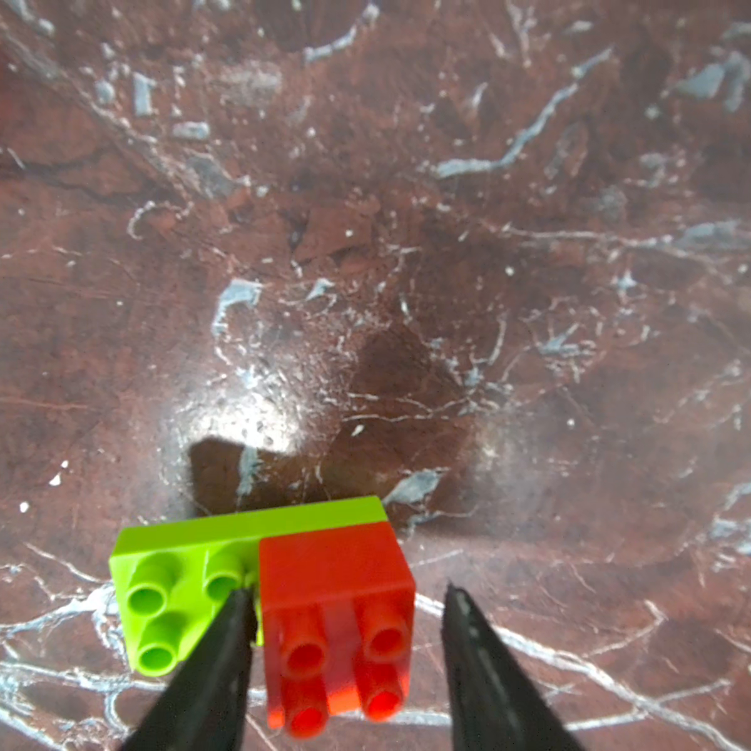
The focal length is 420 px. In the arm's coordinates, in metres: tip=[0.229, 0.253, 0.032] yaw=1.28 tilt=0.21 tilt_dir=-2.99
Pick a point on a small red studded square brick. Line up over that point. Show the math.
Small red studded square brick: at (334, 559)
Going straight down, the gripper lands at: (348, 609)
Gap right in the image ~ -0.003 m
Gap up in the image ~ 0.011 m
Image right, in the arm's axes = (cos(yaw), sin(yaw)) = (cos(1.28), sin(1.28)) = (0.287, 0.958)
Image up, in the arm's axes = (-sin(yaw), cos(yaw)) = (-0.958, 0.287)
Move = gap right * image right + gap up * image up = -0.003 * (0.287, 0.958) + 0.011 * (-0.958, 0.287) = (-0.011, 0.000) m
Target = tip + move = (0.229, 0.253) + (-0.011, 0.000) = (0.218, 0.253) m
Distance to move = sqrt((-0.011)**2 + 0.000**2) = 0.011 m
Lined up to begin with (within 0.02 m)? 0.011 < 0.02, so yes
